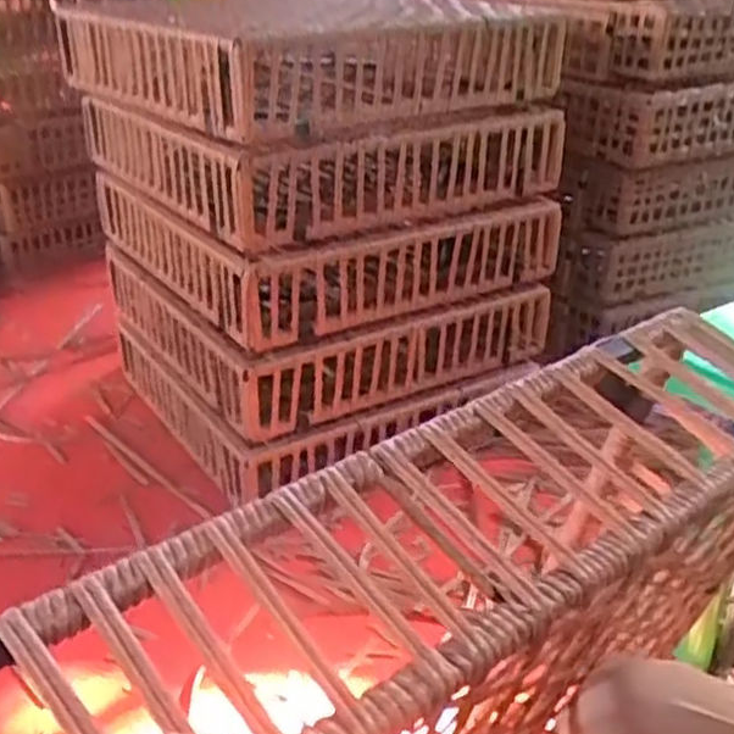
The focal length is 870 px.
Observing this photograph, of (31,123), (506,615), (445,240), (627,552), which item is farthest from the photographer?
(31,123)

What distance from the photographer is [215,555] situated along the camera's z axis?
15.61 inches

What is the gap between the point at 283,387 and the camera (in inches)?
53.04

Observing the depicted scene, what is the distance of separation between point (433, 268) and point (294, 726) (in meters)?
0.720

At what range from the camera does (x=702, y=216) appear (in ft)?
6.446

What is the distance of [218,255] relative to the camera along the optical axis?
4.147 ft

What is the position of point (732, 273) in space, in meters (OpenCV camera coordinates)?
(0.917, -0.234, 2.218)

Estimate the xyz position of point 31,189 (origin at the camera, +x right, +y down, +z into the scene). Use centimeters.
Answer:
(-84.4, -44.6, 216.5)

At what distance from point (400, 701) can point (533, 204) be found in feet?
4.055

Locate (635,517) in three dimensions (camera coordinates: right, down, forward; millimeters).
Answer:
(142, 80, 461)

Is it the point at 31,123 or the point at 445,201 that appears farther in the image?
the point at 31,123

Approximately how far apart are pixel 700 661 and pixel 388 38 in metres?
0.930

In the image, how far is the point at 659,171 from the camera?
177.2cm

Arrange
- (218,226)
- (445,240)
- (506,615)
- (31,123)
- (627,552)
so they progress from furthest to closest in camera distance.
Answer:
(31,123) > (445,240) > (218,226) > (627,552) > (506,615)

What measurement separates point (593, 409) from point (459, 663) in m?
0.204

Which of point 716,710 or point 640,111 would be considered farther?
point 640,111

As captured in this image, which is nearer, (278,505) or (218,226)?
(278,505)

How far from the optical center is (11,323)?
2.023 metres

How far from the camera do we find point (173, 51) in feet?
3.900

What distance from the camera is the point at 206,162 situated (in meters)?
1.200

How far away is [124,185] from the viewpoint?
1.488 metres

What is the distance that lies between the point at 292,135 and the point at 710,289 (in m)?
1.406

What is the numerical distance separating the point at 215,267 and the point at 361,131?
11.55 inches
